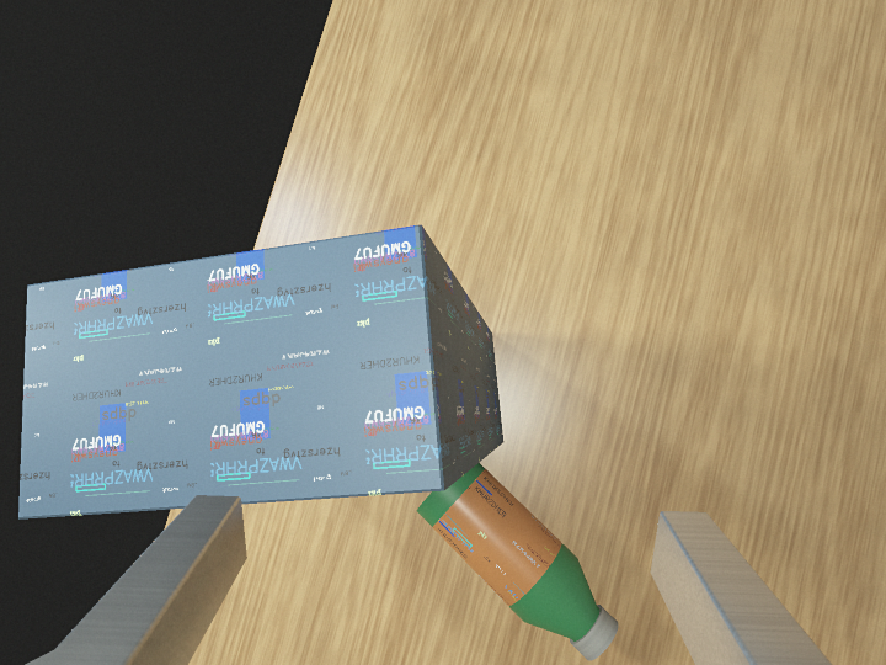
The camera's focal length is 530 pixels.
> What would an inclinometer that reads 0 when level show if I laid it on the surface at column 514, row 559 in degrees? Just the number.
7
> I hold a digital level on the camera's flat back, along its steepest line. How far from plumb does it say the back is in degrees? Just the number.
77
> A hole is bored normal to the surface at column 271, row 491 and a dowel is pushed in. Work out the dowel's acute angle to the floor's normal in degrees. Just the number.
0
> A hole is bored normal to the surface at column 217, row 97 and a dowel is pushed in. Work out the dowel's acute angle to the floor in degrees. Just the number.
0
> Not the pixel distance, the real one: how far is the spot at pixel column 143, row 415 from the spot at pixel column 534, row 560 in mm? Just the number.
243
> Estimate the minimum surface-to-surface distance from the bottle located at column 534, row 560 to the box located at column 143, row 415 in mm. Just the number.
4
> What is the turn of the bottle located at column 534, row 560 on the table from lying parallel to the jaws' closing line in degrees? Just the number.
41
